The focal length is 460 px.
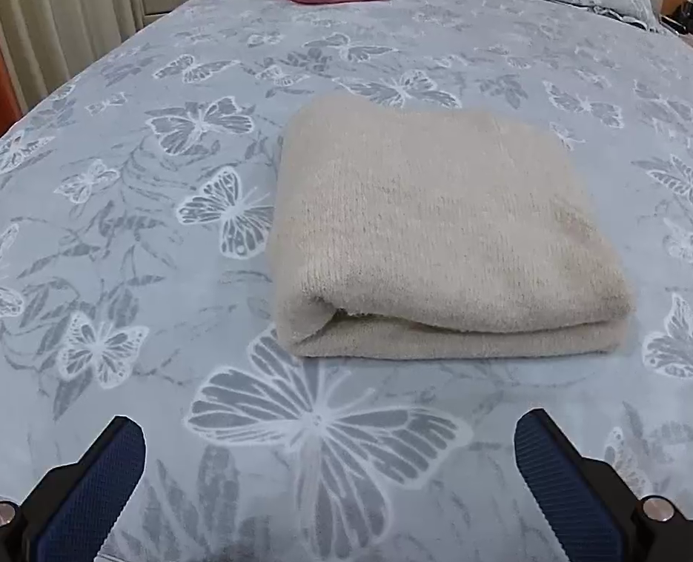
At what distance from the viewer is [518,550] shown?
198 mm

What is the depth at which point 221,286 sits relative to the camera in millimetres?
322

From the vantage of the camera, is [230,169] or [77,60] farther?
[77,60]

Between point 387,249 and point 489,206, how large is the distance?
0.301ft

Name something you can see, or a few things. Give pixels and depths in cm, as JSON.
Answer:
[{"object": "blue butterfly bedspread", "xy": [121, 217], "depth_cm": 37.3}, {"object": "beige knitted garment", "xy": [439, 224], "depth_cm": 27.1}]

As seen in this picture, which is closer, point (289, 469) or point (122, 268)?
point (289, 469)

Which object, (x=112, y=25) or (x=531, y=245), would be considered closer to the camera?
(x=531, y=245)

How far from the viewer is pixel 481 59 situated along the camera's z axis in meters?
0.685

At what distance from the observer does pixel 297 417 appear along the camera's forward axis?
254 millimetres

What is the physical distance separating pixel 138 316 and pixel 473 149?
0.919 ft

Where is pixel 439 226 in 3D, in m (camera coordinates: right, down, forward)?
(0.056, -0.033, 0.270)

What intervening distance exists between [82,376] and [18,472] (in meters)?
0.081

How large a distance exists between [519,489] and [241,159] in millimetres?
379

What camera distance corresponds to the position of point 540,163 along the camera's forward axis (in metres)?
0.337

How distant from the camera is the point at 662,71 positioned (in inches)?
32.38

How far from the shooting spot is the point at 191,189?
40.2 cm

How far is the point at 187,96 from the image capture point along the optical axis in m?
0.551

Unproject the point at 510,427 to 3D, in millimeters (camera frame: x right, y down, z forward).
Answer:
(98, 86, 250)
